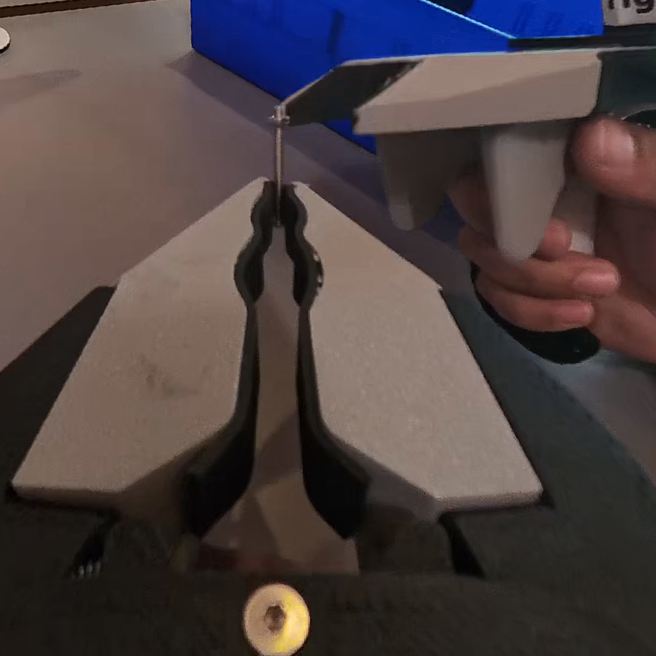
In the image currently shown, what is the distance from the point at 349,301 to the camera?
0.094m

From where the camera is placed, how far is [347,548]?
188mm

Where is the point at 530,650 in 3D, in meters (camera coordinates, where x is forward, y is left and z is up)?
(0.055, -0.017, -0.027)

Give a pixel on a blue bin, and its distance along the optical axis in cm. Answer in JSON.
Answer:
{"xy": [335, 20], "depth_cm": 30.4}

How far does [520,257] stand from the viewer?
0.539 ft

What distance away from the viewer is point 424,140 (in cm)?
17.8

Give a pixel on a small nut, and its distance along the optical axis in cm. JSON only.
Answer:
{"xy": [280, 120], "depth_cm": 14.4}

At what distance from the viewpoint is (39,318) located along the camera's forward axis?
8.29 inches

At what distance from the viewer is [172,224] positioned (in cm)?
26.4

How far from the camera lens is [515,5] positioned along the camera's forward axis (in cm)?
41.9

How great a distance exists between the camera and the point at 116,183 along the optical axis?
27.3 centimetres
